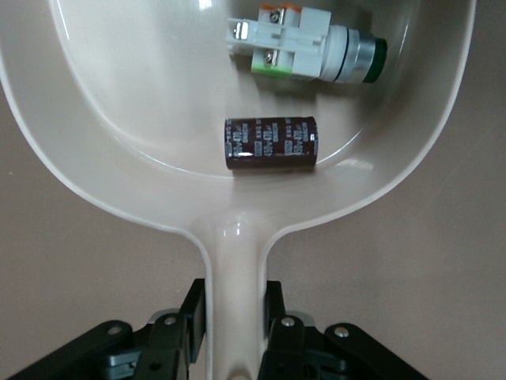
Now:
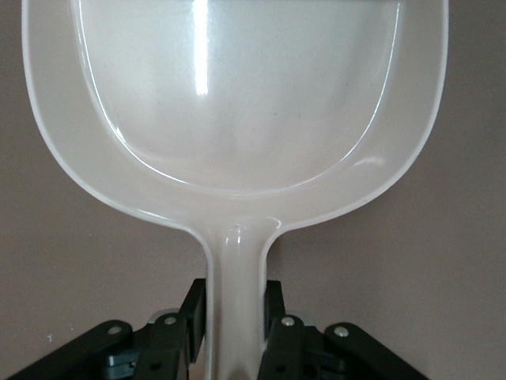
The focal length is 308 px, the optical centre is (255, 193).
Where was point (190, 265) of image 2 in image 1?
hidden
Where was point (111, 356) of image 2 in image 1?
on the gripper
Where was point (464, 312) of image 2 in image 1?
out of view
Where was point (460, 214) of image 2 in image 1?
out of view
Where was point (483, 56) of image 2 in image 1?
out of view
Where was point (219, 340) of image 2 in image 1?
moved
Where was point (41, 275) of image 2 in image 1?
hidden
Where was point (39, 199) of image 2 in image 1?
[122, 259]
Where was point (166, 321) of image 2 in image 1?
on the gripper
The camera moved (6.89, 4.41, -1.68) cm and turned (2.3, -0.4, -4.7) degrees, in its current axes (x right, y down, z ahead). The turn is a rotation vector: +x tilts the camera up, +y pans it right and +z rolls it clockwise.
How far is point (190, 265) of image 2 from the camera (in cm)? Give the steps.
In image 1: hidden, so can't triangulate
Estimated depth ≈ 24.3 cm
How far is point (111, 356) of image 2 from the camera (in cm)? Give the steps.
In image 1: it moves with the camera, so can't triangulate
Estimated depth ≈ 10.3 cm
